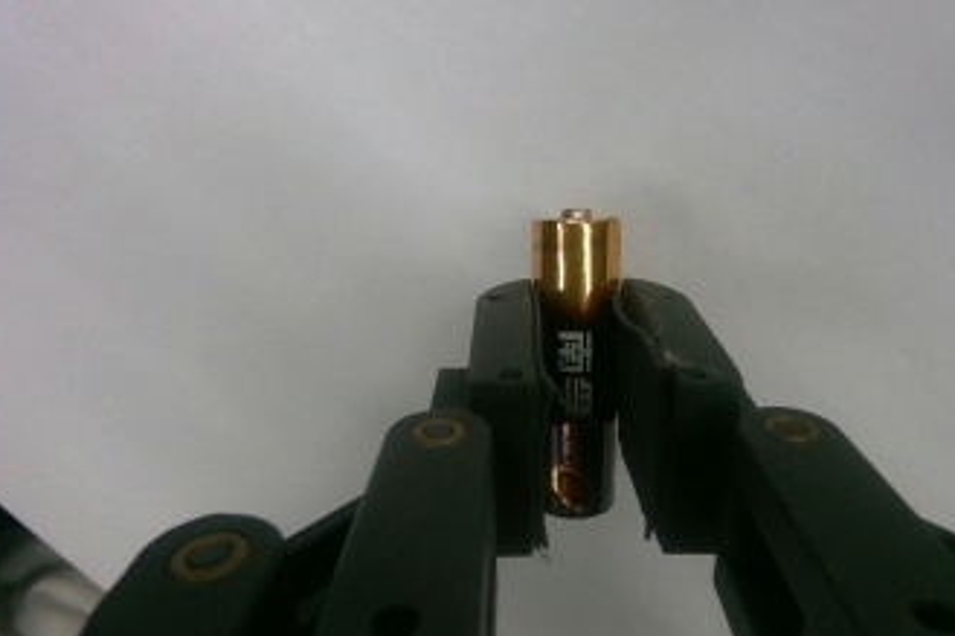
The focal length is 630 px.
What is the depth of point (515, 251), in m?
0.123
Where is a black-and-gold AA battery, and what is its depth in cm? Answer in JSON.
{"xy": [576, 239], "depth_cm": 8.4}
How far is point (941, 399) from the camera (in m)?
0.118
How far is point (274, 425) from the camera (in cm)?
13.4
